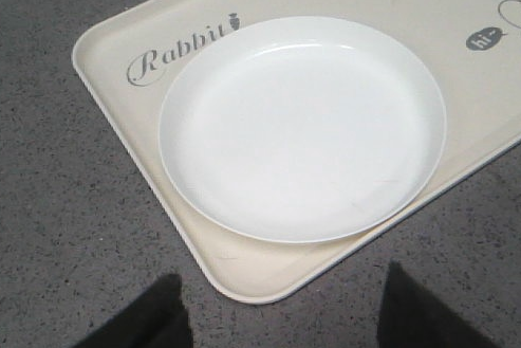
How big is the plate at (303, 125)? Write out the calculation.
Real span ≈ 18.2 cm
Edge pixels: (160, 130), (445, 130)
Span in pixels = 445 - 160 = 285 px
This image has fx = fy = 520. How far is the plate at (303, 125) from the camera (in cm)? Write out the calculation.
Depth = focal length * real span / span in pixels = 520 * 18.2 / 285 = 33.2 cm
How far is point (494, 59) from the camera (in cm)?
37.4
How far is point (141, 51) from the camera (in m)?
0.40
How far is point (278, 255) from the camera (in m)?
0.30
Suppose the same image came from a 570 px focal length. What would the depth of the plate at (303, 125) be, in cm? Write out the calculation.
Depth = focal length * real span / span in pixels = 570 * 18.2 / 285 = 36.4 cm
